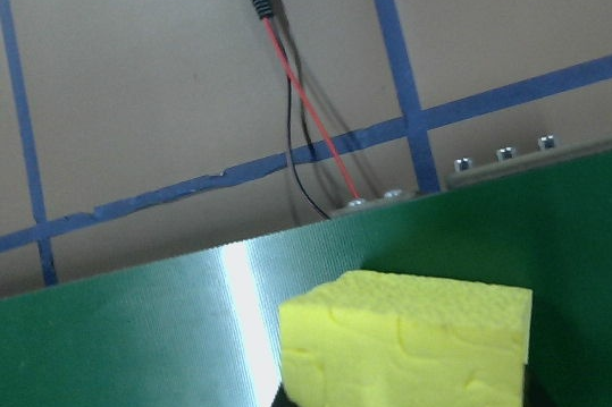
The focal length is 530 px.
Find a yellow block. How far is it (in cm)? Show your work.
Location: (404, 364)
Edges: (283, 372), (522, 372)
Span in the image = 522 − 283 = 239 px
True span ≈ 6.0 cm
Depth = focal length × true span ÷ span in the image = 530 × 6.0 ÷ 239 = 13.3 cm
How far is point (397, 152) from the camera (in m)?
0.255
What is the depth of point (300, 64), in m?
0.271
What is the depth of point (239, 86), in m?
0.281
